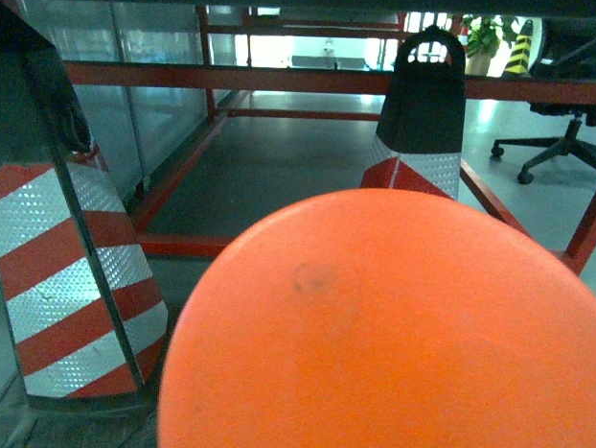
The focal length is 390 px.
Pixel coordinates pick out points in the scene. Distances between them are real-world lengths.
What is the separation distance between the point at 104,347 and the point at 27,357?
121 millimetres

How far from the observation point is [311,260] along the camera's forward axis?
0.339 ft

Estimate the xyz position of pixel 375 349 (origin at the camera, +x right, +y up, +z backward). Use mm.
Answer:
(17, -28, -86)

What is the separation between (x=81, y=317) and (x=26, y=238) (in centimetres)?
14.5

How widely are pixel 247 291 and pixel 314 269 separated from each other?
0.018 meters

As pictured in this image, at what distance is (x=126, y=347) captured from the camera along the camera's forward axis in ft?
2.101

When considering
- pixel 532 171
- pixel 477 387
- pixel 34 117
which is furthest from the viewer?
pixel 532 171

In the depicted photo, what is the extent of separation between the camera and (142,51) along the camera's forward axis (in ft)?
4.637

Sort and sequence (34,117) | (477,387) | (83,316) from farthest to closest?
(83,316) > (34,117) > (477,387)

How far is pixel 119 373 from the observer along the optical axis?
65.4 cm

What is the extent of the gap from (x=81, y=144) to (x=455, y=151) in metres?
0.520

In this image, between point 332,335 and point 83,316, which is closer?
point 332,335

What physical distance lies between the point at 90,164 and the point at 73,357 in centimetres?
31.7

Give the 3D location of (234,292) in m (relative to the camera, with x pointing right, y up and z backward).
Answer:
(-0.016, -0.017, -0.099)

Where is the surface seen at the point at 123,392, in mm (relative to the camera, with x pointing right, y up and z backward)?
(-305, -295, -672)

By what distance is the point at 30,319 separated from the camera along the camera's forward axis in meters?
0.593

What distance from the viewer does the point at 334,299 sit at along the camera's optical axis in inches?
3.72

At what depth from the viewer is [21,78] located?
0.461 meters

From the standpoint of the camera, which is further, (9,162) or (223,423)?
(9,162)

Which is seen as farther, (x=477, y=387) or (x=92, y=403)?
(x=92, y=403)

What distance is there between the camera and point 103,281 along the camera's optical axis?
58.4 centimetres

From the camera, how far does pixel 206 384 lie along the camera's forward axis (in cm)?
8.5
